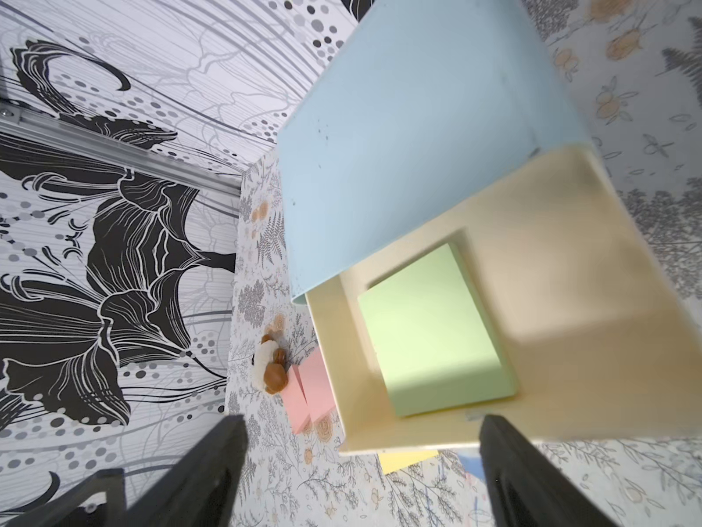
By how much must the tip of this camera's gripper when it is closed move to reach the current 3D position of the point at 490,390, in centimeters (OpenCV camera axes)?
(6.5, 0.8, 4.9)

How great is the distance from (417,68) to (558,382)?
0.478 ft

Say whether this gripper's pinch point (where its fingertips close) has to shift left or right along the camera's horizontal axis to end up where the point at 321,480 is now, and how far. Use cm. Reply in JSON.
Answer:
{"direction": "left", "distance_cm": 4.3}

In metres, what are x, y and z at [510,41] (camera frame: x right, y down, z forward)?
(0.058, -0.075, 0.104)

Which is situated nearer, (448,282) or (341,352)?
(448,282)

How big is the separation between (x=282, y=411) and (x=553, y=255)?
18.32 inches

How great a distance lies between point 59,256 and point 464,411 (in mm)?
730

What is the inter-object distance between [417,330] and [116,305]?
67.1 centimetres

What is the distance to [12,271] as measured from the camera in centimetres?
52.5

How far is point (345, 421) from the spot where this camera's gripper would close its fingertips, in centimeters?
9.9

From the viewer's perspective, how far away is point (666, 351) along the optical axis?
10.4 centimetres

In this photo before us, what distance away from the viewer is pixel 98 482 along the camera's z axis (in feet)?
0.64

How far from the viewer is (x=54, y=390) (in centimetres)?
53.9

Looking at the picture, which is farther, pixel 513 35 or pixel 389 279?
pixel 389 279

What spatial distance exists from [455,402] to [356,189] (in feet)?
0.39

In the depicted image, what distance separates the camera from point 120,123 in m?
0.57

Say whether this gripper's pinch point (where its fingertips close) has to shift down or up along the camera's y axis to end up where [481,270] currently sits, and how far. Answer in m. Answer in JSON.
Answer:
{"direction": "up", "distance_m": 0.047}

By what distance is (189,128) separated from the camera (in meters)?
0.59

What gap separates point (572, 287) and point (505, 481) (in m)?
0.08

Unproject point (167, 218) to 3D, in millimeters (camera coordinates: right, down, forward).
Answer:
(-418, -94, 693)

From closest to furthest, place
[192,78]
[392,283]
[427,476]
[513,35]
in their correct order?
[513,35], [392,283], [427,476], [192,78]

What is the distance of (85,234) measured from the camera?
594mm

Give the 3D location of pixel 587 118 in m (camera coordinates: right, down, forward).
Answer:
(0.183, -0.104, 0.219)

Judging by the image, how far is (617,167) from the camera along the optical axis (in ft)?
0.66

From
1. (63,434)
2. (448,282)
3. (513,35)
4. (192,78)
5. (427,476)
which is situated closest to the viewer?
(513,35)

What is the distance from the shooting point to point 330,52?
0.42 meters

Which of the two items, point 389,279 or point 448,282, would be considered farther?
point 389,279
